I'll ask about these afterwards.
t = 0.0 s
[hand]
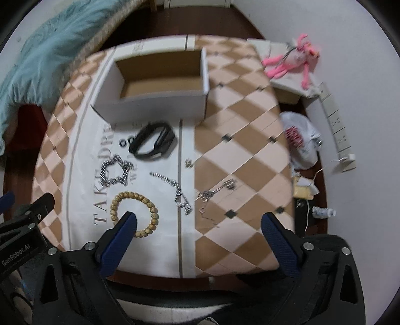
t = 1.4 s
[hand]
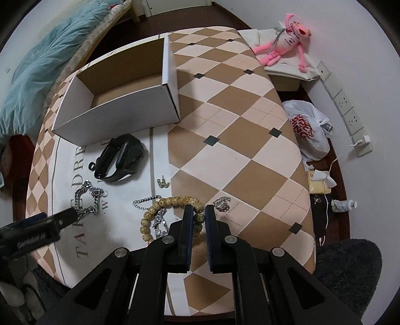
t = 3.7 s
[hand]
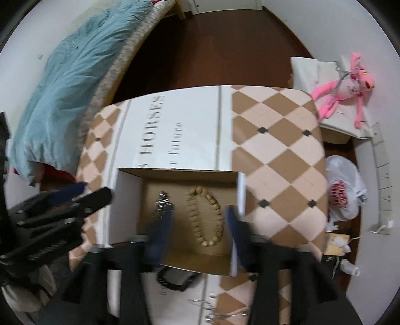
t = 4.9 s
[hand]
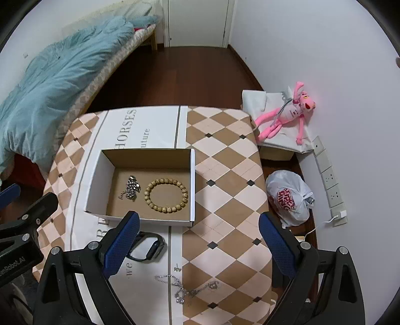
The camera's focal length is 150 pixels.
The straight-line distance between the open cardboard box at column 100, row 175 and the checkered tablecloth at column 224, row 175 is 0.247 metres.
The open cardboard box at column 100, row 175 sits 0.243 metres from the camera.
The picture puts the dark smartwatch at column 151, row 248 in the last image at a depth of 0.208 metres.
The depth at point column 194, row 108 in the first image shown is 0.226 metres.
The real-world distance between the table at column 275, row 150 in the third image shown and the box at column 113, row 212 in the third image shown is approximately 0.270 metres.
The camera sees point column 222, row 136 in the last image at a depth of 0.367 metres.
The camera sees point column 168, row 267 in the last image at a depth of 0.219 metres.
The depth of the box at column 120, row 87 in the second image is 0.233 metres.
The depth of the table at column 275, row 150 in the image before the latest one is 0.230 metres.
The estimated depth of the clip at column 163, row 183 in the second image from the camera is 0.176 metres.
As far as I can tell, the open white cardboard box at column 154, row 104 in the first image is 0.209 metres from the camera.
